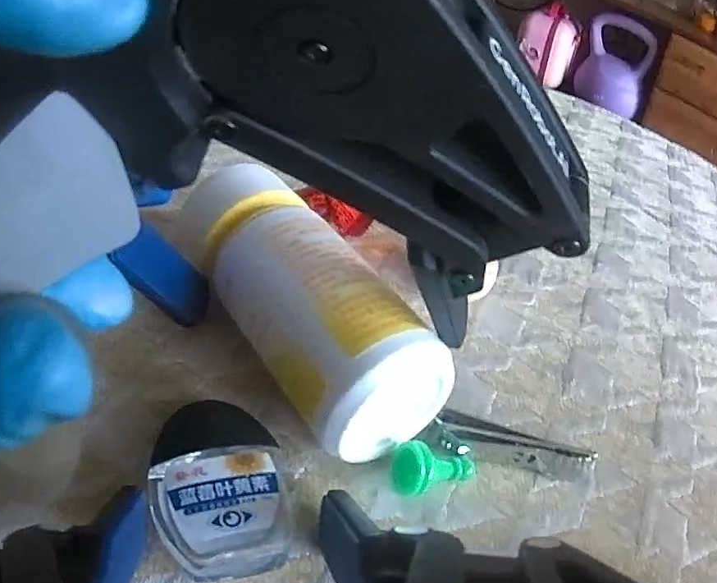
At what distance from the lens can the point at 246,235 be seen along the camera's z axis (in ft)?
0.615

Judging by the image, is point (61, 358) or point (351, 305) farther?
point (351, 305)

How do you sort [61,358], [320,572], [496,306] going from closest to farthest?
[61,358] < [320,572] < [496,306]

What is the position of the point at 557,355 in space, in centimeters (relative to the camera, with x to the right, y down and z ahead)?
(8.0, 2.3, 23.4)

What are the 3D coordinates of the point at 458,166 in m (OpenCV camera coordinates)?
(0.016, -0.020, 0.097)

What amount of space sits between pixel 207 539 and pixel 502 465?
9.8 centimetres

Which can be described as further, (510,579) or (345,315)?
(345,315)

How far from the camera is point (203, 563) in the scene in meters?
0.139

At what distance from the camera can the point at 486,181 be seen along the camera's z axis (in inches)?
3.98

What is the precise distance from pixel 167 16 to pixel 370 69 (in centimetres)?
2.6

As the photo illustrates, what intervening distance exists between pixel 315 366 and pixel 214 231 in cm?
6.4

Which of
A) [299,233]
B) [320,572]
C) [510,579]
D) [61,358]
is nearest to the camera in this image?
[61,358]

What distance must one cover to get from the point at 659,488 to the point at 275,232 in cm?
16.0

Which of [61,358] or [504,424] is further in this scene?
[504,424]

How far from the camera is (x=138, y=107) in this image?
2.95 inches

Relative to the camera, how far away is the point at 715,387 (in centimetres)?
24.1

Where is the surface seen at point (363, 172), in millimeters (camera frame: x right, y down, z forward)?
(1, -21, 105)

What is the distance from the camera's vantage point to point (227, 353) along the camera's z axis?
202 mm

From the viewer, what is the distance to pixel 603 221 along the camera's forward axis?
1.068 feet

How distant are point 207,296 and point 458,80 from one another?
142 mm

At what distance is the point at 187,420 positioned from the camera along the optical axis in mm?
164

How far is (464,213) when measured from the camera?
0.118 meters
